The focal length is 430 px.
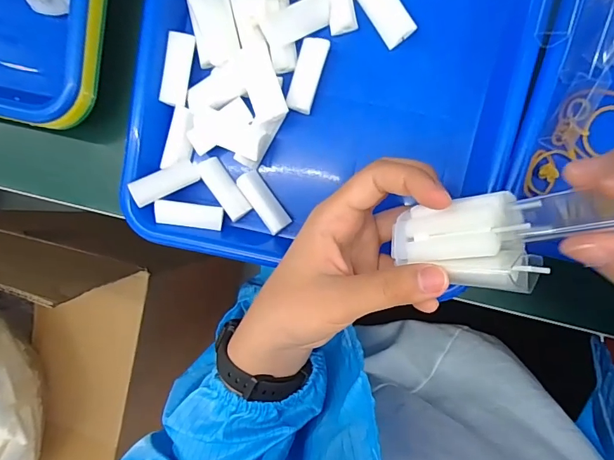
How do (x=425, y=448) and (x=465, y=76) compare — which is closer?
(x=425, y=448)

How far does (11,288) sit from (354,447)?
1.115ft

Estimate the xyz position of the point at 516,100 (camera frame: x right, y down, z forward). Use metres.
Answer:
(0.131, -0.079, 0.280)

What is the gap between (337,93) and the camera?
0.313m

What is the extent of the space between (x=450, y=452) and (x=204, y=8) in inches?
12.54

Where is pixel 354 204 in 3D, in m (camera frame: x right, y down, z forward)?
(0.025, -0.012, 0.225)

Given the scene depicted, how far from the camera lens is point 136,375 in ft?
1.835

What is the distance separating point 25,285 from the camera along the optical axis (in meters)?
0.408

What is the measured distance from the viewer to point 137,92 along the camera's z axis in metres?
0.301

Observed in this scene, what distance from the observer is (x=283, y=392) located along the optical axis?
273 millimetres

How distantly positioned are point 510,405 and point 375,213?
18.2 centimetres

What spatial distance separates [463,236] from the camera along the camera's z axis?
0.661ft

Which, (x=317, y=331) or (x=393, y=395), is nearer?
(x=317, y=331)

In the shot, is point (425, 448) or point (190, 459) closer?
point (425, 448)

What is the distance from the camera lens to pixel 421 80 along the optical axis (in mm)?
308

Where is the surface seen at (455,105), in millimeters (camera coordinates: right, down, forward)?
(101, -83, 305)

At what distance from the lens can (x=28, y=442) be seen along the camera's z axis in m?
0.503

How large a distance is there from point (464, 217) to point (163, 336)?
488 millimetres

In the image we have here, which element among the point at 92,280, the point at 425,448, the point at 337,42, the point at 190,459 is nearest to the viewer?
the point at 425,448

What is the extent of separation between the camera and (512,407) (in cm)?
30.2

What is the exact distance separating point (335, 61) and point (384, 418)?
0.245 meters

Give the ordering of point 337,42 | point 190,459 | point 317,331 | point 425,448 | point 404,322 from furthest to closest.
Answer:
point 404,322, point 337,42, point 190,459, point 425,448, point 317,331

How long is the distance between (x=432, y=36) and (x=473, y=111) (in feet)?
0.188
